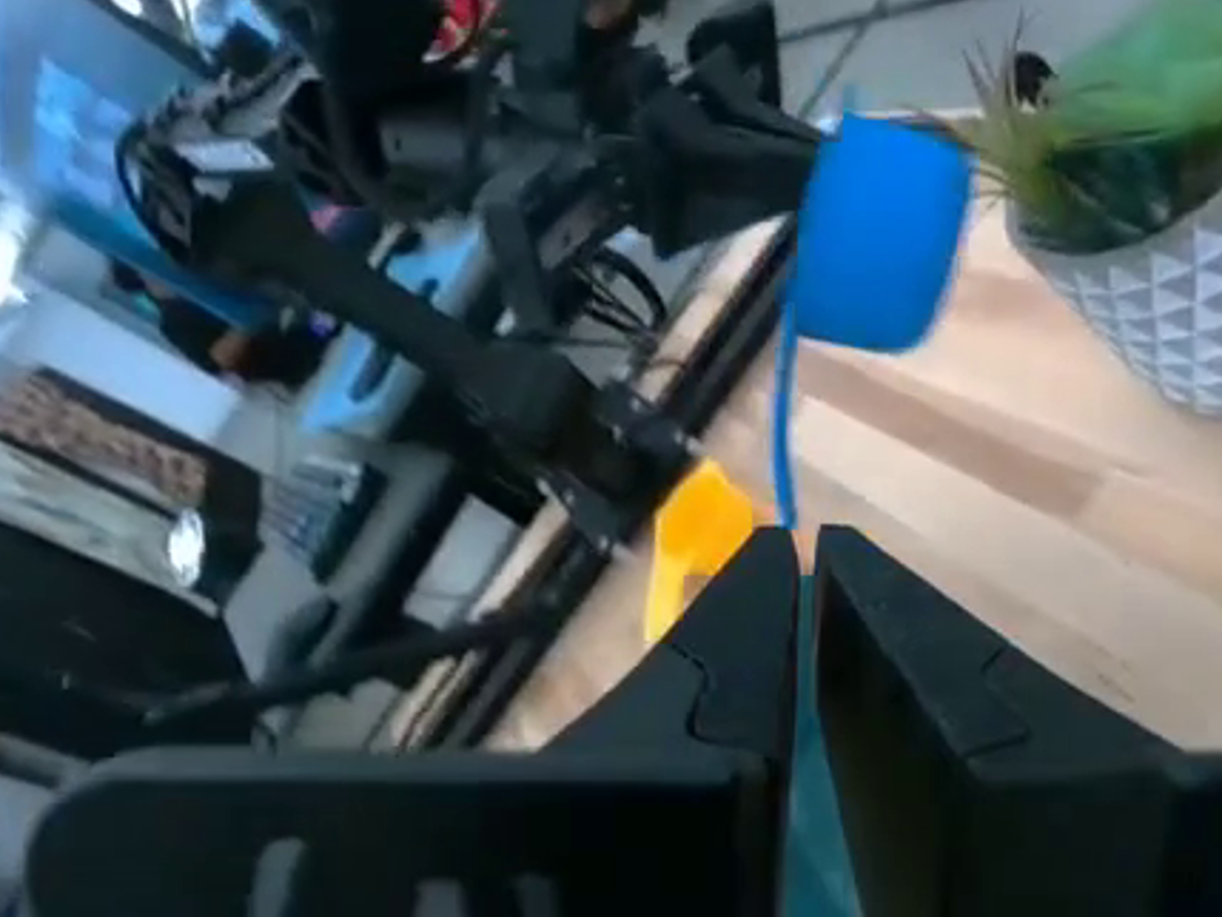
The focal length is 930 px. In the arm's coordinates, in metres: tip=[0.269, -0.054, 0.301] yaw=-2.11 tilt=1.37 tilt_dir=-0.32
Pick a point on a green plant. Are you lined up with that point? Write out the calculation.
Green plant: pixel (1220, 209)
Where the gripper would land if it went straight down: below the image
Gap right in the image ≈ 0.071 m
Gap up in the image ≈ 0.243 m
Image right, in the arm's axes = (cos(yaw), sin(yaw)) = (cos(-2.11), sin(-2.11)) = (-0.513, -0.858)
Image up, in the arm's axes = (-sin(yaw), cos(yaw)) = (0.858, -0.513)
Move = gap right × image right + gap up × image up = 0.071 × (-0.513, -0.858) + 0.243 × (0.858, -0.513) = (0.172, -0.186) m
New position = tip + move = (0.269, -0.054) + (0.172, -0.186) = (0.441, -0.240) m
Distance to move = √(0.172² + (-0.186)²) = 0.253 m
Lined up (within 0.02 m)? 0.253 ≥ 0.02, so no
